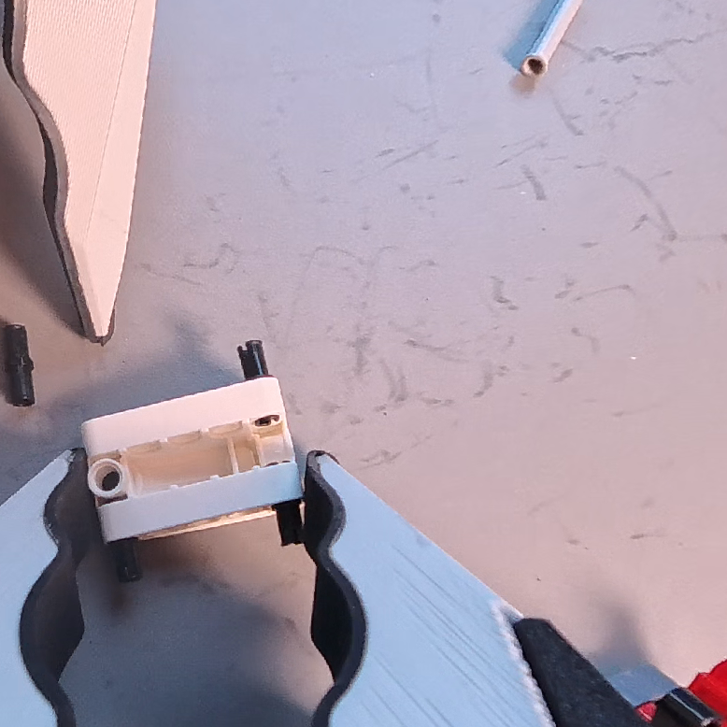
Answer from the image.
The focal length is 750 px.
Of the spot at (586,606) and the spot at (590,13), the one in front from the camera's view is the spot at (586,606).
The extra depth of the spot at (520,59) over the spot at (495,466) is 0.04 m.
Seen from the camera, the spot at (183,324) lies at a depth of 0.16 m.
